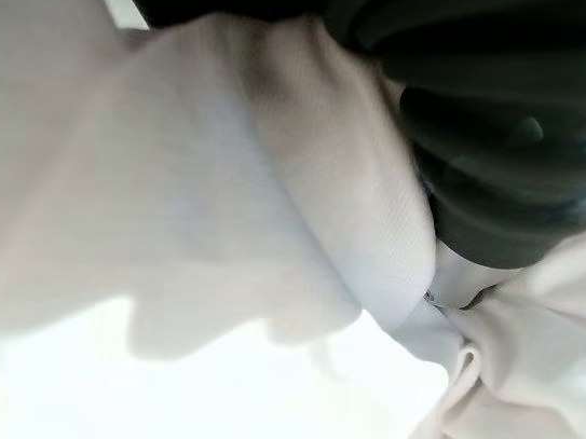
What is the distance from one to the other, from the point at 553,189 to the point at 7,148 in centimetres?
11.7

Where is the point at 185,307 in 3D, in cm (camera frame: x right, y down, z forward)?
(-2.6, 2.2, 8.2)

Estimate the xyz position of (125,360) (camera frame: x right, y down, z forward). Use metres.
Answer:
(-0.040, 0.034, 0.081)

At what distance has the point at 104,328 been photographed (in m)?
0.081

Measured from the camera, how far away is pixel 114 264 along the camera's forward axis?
8.2cm

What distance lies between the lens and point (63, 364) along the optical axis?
78 mm

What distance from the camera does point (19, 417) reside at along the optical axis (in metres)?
0.073

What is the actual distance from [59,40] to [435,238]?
94mm

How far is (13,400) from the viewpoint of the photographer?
74 mm

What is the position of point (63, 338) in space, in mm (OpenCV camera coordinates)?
(-53, 28, 79)

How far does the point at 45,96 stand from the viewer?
8.0cm

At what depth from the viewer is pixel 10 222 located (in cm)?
7.9

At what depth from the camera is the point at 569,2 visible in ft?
0.151

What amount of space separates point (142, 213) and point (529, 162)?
0.085m

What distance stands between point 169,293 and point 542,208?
8.9 centimetres

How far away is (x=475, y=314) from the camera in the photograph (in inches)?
3.74

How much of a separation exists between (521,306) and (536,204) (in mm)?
33
